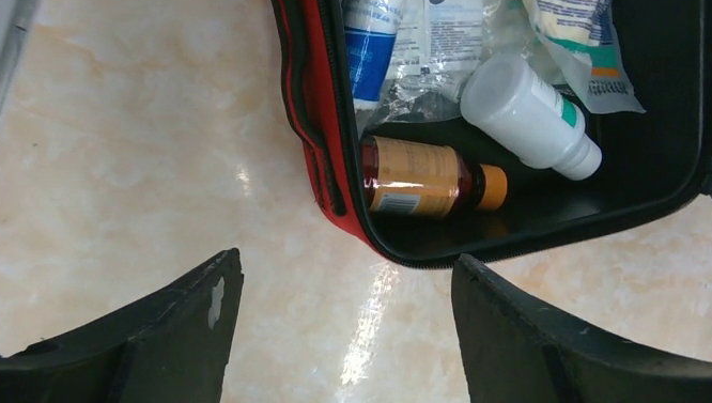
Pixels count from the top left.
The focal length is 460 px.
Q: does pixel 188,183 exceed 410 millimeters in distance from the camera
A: No
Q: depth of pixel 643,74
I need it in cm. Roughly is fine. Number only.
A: 30
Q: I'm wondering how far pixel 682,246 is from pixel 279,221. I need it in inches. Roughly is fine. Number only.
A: 14
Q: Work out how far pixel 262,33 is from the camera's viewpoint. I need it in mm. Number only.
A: 266
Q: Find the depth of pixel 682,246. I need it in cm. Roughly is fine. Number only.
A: 40
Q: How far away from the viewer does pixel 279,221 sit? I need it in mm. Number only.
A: 284
